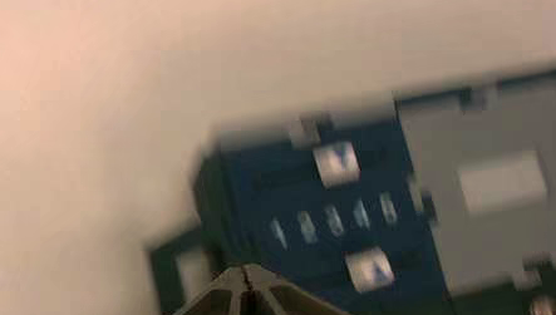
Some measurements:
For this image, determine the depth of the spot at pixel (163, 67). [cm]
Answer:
Around 35 cm.
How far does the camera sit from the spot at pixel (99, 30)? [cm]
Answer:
I'd say 35 cm.
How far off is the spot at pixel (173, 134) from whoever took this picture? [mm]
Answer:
I'd estimate 344 mm.
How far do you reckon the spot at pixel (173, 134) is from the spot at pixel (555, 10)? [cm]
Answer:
Approximately 29 cm.
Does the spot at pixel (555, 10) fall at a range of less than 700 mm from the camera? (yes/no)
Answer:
Yes
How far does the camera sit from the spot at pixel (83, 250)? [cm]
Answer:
The camera is 32 cm from the spot at pixel (83, 250).
